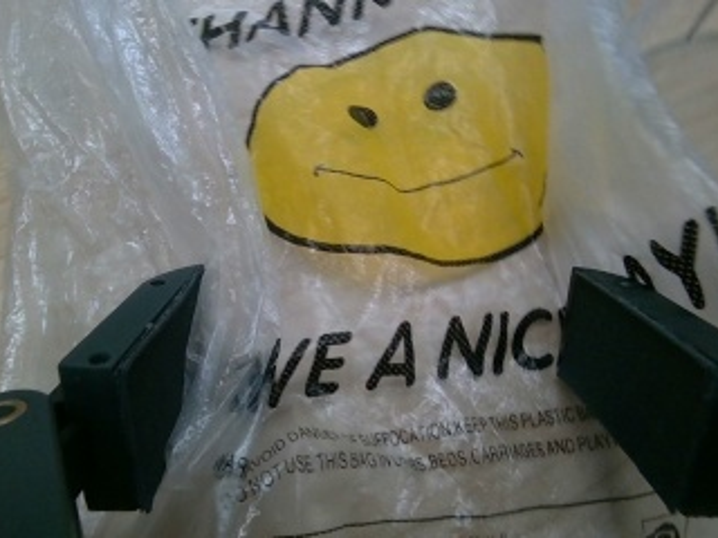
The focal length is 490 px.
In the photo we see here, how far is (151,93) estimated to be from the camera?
0.381 ft

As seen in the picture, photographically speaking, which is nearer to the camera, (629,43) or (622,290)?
(622,290)

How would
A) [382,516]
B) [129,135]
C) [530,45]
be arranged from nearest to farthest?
1. [382,516]
2. [129,135]
3. [530,45]

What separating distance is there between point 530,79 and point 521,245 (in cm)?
5.0

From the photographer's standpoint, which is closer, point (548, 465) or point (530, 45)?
point (548, 465)

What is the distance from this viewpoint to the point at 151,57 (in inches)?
4.80

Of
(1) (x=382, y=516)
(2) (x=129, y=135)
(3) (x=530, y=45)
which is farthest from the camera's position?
(3) (x=530, y=45)

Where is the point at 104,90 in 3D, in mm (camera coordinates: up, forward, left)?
(44, 116, 62)

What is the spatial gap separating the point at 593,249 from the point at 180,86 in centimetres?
10.2

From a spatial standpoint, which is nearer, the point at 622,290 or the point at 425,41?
the point at 622,290

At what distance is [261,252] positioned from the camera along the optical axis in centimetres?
9.9

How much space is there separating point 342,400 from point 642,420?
48mm

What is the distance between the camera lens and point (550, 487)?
0.278 ft

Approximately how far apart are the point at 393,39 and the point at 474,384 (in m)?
0.09

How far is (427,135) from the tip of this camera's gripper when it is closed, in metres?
0.04

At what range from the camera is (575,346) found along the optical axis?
0.296ft

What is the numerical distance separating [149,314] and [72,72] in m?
0.08

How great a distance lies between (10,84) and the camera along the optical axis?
118 mm

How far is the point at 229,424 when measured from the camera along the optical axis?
85mm

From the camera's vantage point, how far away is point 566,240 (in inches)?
4.10

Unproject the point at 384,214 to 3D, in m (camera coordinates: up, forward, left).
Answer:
(0.012, 0.103, -0.005)

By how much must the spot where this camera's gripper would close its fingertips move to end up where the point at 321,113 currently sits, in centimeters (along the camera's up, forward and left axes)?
(4.5, 0.4, 1.5)

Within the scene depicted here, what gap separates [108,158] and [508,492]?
0.347 ft

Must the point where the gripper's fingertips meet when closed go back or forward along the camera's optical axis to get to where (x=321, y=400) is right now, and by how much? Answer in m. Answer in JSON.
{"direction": "back", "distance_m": 0.025}

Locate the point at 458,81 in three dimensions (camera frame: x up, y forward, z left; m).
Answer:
(0.048, 0.125, -0.025)

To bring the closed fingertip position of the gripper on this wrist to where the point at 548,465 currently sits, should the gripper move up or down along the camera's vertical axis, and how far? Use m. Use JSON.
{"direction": "down", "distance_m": 0.027}

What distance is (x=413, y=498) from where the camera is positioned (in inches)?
3.25
